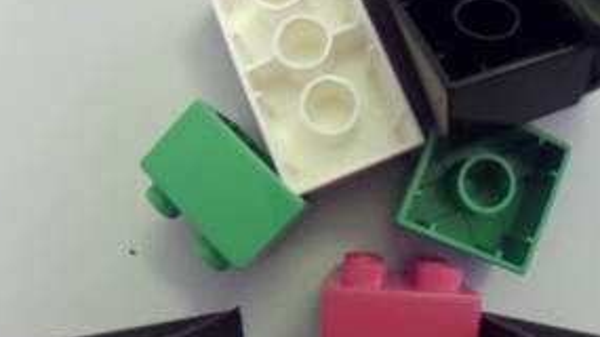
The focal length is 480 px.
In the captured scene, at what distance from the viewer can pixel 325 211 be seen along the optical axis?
0.122m

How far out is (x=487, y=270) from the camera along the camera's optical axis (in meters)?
0.117

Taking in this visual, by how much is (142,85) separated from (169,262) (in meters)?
0.050

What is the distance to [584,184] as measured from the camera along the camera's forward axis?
0.115 meters

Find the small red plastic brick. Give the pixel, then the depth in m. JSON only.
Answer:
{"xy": [403, 316], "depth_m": 0.088}

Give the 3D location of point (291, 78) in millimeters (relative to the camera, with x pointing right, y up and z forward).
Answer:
(-2, 20, 106)

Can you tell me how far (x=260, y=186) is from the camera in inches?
3.67

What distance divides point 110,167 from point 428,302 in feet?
0.307

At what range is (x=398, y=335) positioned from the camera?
0.088 meters

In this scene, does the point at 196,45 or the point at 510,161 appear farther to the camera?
the point at 196,45

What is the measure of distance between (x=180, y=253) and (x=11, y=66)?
0.087 m

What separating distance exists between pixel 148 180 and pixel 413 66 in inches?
3.05

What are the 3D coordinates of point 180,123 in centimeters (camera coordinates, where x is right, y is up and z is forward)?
(-2.5, 0.9, 9.6)

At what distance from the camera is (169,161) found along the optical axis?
0.096 metres

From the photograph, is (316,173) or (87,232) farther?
(87,232)

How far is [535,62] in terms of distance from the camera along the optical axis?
7.2 centimetres

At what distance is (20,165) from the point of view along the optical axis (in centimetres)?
13.4
